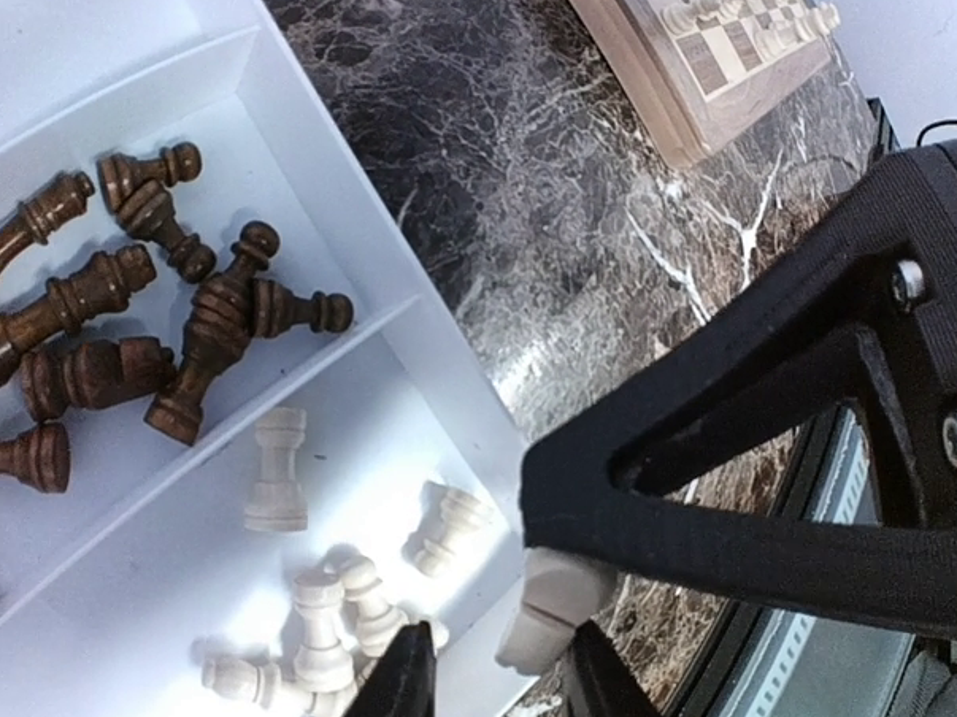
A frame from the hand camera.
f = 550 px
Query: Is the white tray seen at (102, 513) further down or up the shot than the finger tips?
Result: The white tray seen at (102, 513) is further up in the shot.
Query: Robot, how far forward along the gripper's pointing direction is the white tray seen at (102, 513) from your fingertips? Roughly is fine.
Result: About 2 centimeters.
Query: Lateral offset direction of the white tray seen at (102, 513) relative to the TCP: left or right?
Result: It's left for the white tray seen at (102, 513).
